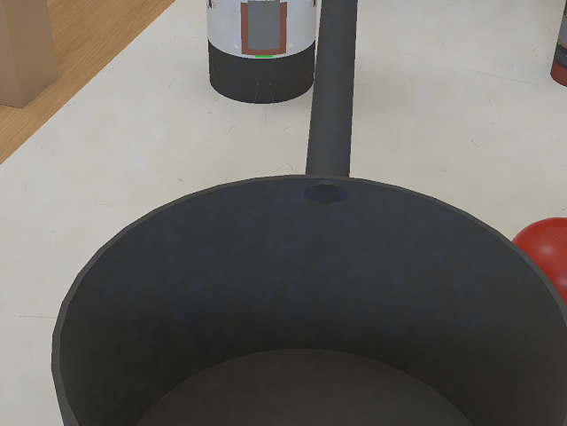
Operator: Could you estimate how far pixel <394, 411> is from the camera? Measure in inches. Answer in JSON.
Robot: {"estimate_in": 17.5}
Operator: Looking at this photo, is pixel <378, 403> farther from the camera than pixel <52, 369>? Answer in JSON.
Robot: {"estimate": true}
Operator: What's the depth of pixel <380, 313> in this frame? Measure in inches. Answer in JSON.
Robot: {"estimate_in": 17.9}
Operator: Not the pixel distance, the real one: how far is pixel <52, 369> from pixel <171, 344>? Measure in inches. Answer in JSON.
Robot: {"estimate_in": 5.0}
